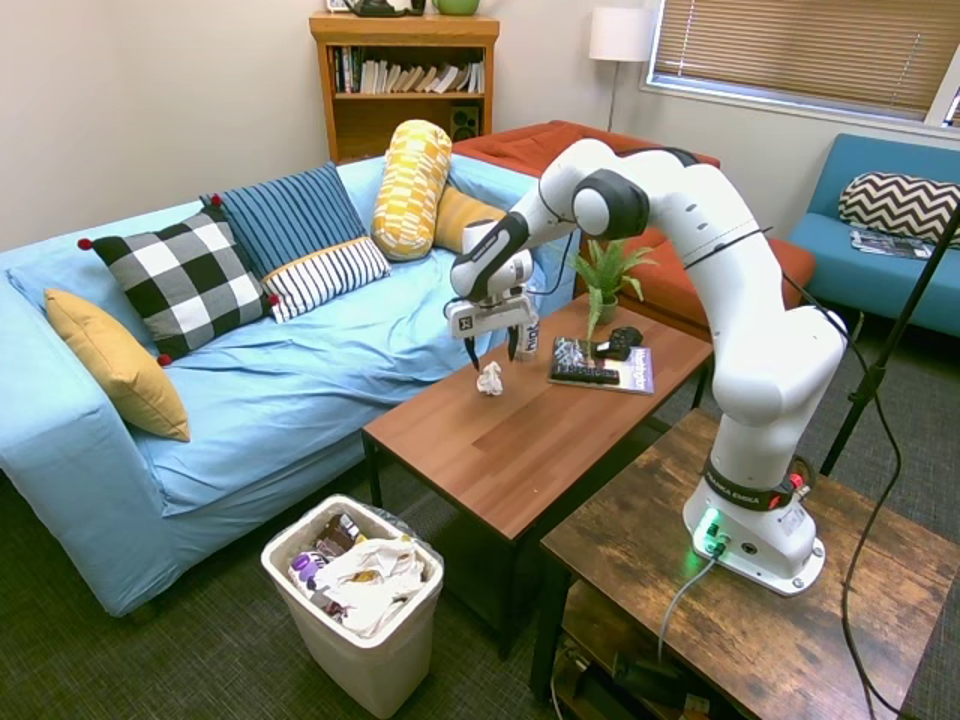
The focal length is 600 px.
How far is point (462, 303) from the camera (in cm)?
134.2
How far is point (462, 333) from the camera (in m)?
1.36
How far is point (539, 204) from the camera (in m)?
1.01
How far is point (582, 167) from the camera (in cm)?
92.5
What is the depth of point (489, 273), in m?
1.12
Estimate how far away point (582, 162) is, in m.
0.92
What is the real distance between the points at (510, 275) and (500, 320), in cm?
19.1
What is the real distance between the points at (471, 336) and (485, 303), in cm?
9.6
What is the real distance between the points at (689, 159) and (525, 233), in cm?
28.4
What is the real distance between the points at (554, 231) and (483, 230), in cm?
24.9
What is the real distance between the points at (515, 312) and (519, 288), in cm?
6.4
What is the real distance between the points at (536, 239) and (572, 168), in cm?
14.8
